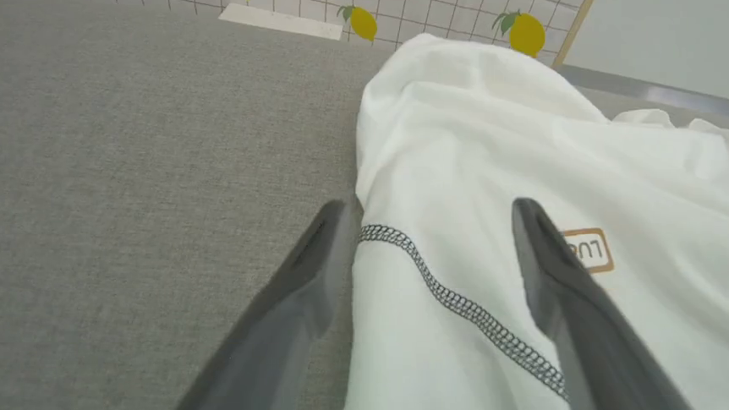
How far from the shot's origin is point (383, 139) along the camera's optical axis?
20.6cm

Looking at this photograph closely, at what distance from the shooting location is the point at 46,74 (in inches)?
10.06

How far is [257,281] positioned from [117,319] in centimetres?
5.0

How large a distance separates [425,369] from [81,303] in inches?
5.07

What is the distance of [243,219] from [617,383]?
16.7 centimetres

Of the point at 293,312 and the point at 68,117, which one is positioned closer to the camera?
the point at 293,312

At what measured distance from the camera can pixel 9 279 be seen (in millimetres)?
168

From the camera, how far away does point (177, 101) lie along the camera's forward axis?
0.815 feet

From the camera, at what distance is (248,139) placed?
0.761 ft

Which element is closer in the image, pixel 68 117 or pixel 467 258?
pixel 467 258

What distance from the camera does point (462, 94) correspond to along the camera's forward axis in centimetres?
22.0

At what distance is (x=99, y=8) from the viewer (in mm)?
321

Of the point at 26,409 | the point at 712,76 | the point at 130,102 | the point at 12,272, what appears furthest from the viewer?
the point at 712,76

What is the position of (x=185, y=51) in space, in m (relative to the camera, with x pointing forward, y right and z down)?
(0.290, -0.121, -0.105)

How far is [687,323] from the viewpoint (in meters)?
0.173

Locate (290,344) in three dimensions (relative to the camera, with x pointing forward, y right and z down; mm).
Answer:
(76, -13, 24)

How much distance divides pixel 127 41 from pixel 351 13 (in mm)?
596

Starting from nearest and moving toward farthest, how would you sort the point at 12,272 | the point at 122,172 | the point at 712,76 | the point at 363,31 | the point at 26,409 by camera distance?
the point at 26,409
the point at 12,272
the point at 122,172
the point at 363,31
the point at 712,76

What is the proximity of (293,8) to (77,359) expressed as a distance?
790 mm

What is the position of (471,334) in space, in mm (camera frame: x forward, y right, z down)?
(158, 41, 50)

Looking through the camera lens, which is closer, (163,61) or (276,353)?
(276,353)

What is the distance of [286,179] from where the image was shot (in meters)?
0.215

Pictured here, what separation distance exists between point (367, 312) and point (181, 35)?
0.260m
